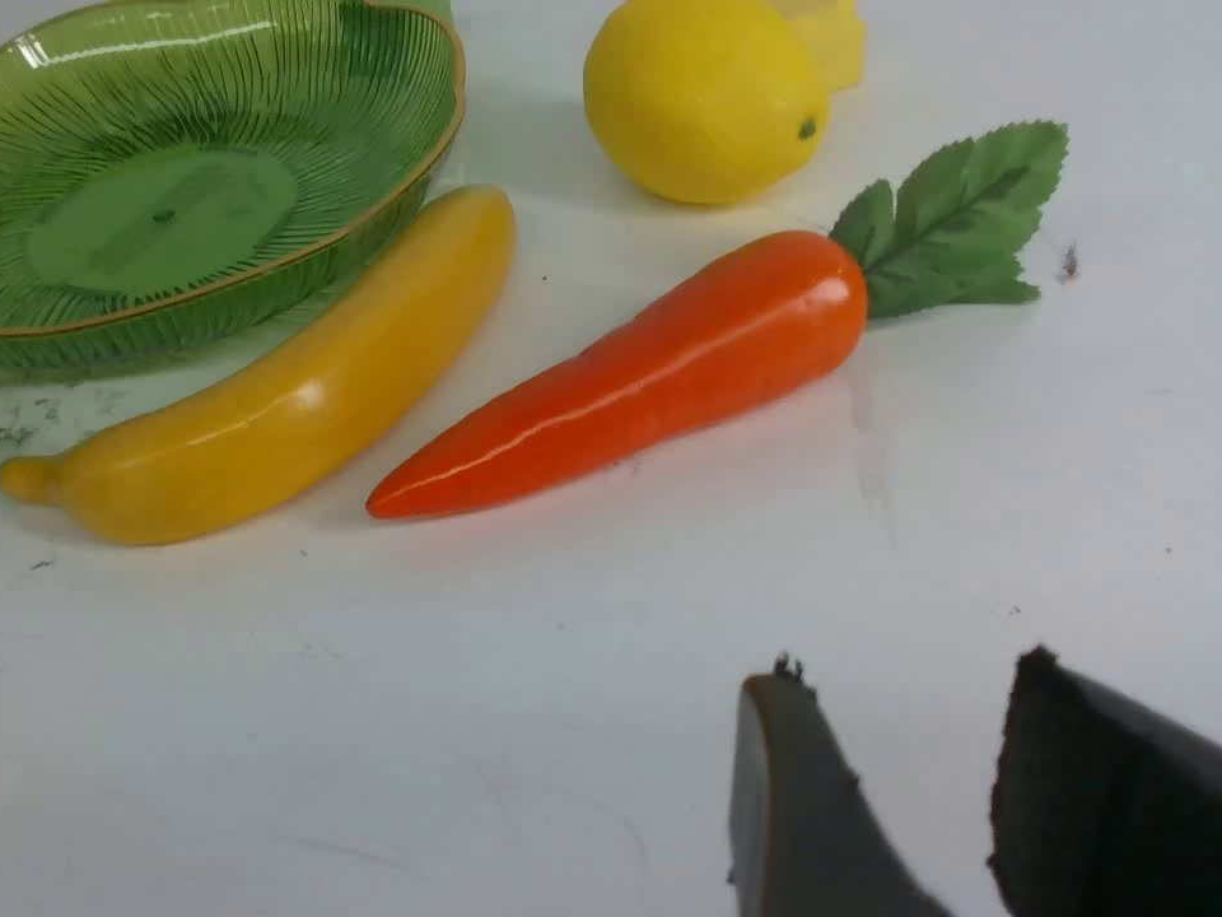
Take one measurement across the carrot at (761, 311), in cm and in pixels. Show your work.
True size ≈ 17.1 cm
Edges: (436, 438), (1042, 203)
Size in the image = sqrt((1042 - 436)^2 + (438 - 203)^2) = 650 px
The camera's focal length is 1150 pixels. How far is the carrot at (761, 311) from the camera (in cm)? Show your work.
Depth = focal length * true size / size in the image = 1150 * 17.1 / 650 = 30.3 cm
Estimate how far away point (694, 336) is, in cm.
30.4
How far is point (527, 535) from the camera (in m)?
0.301
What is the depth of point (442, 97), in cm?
42.3
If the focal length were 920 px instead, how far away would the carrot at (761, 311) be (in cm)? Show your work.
Depth = focal length * true size / size in the image = 920 * 17.1 / 650 = 24.2 cm
